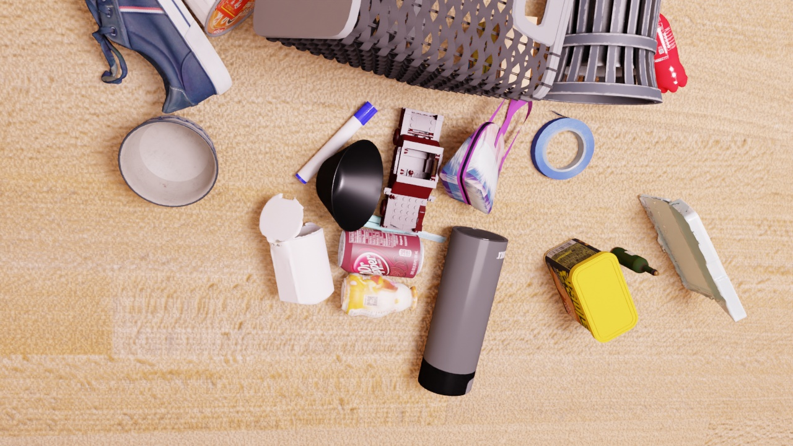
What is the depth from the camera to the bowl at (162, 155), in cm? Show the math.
Opposite edges: (118, 163), (218, 163)
Real span across the view ≈ 12.7 cm
Span in pixels = 218 - 118 = 100 px
Focal length ≈ 570 px
Depth = focal length · real span / span in pixels = 570 · 12.7 / 100 = 72.4 cm
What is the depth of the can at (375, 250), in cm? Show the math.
Opposite edges: (338, 247), (423, 258)
Real span across the view ≈ 12.1 cm
Span in pixels = √((423 - 338)² + (258 - 247)²) = 86 px
Depth = focal length · real span / span in pixels = 570 · 12.1 / 86 = 80.2 cm
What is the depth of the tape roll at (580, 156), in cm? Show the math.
Opposite edges: (556, 112), (556, 179)
Real span across the view ≈ 10.0 cm
Span in pixels = 179 - 112 = 67 px
Depth = focal length · real span / span in pixels = 570 · 10.0 / 67 = 85.1 cm
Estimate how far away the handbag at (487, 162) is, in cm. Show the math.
Opposite edges: (511, 99), (469, 204)
Real span across the view ≈ 15.6 cm
Span in pixels = √((511 - 469)² + (204 - 99)²) = 113 px
Depth = focal length · real span / span in pixels = 570 · 15.6 / 113 = 78.7 cm
